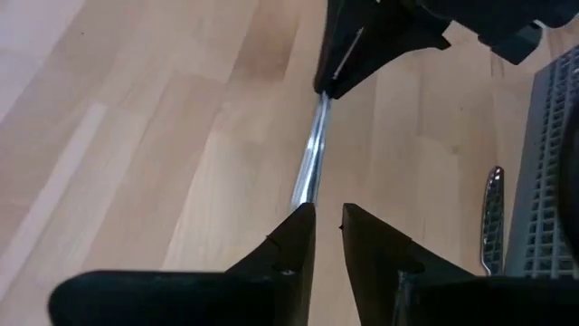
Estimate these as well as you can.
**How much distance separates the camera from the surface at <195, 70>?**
0.259 m.

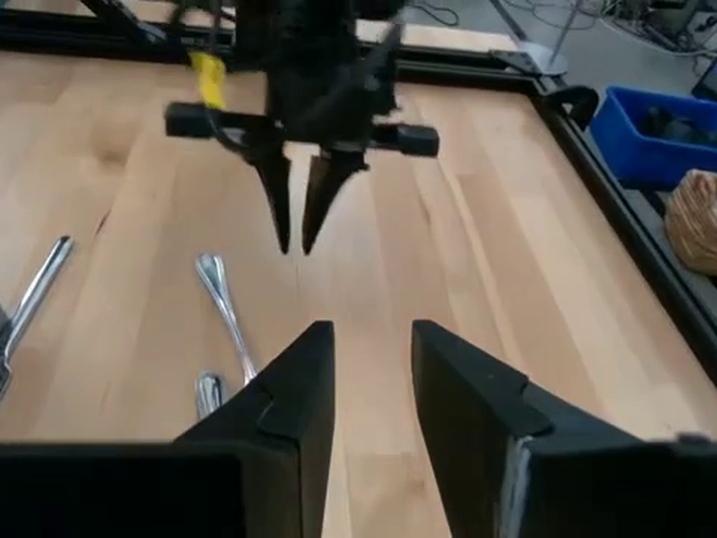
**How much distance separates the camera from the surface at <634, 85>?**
2.826 m.

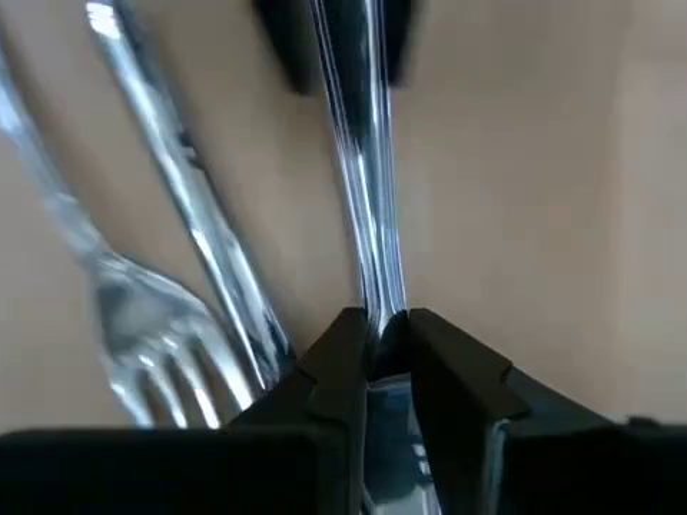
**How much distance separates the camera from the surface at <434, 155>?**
0.099 m.

